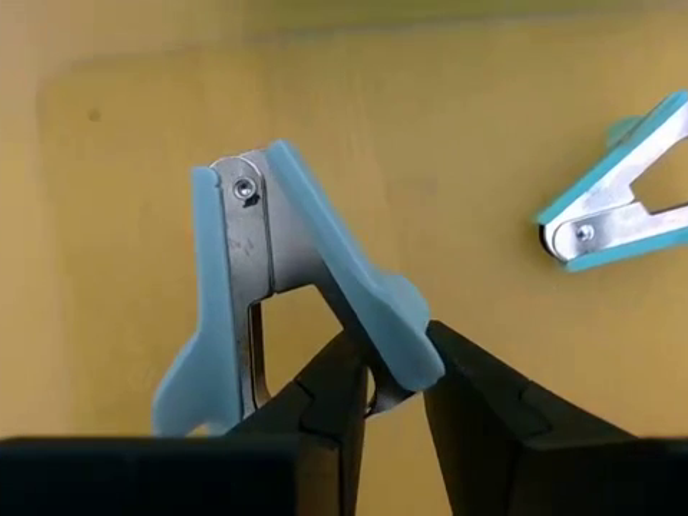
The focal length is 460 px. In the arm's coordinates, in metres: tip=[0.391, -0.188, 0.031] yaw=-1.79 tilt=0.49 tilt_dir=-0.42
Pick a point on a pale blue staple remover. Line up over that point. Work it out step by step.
Pale blue staple remover: pixel (274, 273)
Going straight down, the gripper lands at: (388, 336)
Error right in the picture ≈ -0.026 m
Error up in the picture ≈ 0.013 m
Picture right, in the arm's axes = (cos(yaw), sin(yaw)) = (cos(-1.79), sin(-1.79)) = (-0.217, -0.976)
Picture up, in the arm's axes = (-sin(yaw), cos(yaw)) = (0.976, -0.217)
Move = error right × picture right + error up × picture up = -0.026 × (-0.217, -0.976) + 0.013 × (0.976, -0.217) = (0.018, 0.023) m
Target = tip + move = (0.391, -0.188) + (0.018, 0.023) = (0.409, -0.165) m
Distance to move = √(0.018² + 0.023²) = 0.029 m
Already lined up (within 0.02 m)? 0.029 ≥ 0.02, so no
